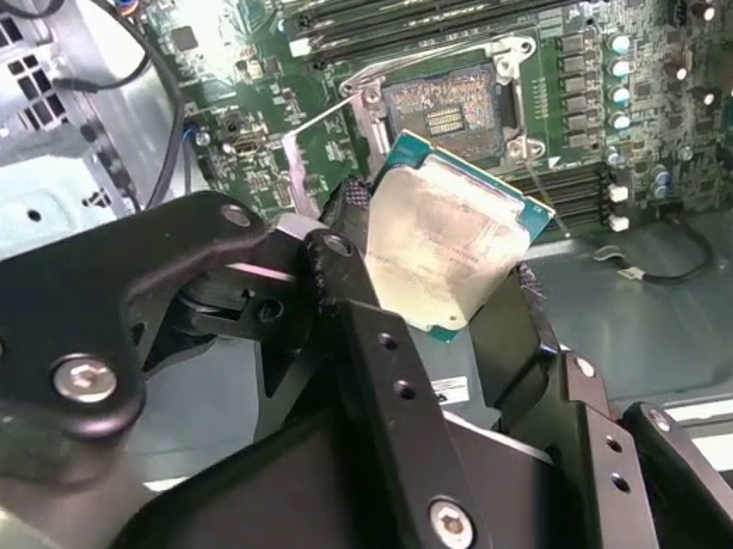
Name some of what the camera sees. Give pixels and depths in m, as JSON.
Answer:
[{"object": "cpu", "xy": [443, 253], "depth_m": 0.145}]

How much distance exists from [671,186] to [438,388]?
184 millimetres

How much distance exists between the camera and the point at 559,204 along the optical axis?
325 mm

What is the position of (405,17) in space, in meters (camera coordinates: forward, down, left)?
(0.274, -0.126, -0.019)

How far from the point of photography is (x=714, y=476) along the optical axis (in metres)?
0.097

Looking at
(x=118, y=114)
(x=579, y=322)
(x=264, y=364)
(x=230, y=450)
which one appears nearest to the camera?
(x=264, y=364)

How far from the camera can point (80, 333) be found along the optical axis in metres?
0.066

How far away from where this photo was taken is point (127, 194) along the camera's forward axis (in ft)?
1.155

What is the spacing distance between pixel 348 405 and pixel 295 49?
0.765 ft

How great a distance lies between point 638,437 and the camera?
0.106 metres

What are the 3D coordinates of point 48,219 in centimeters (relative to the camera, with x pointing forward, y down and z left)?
(25.9, -2.5, 14.4)

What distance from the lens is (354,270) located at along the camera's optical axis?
0.356ft

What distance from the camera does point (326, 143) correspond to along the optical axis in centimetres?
31.6

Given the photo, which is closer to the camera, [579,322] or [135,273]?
[135,273]

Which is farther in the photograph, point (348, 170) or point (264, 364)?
point (348, 170)

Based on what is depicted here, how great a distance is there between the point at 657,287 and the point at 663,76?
110mm

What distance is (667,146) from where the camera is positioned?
30.3cm

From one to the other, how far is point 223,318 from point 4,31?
274 millimetres
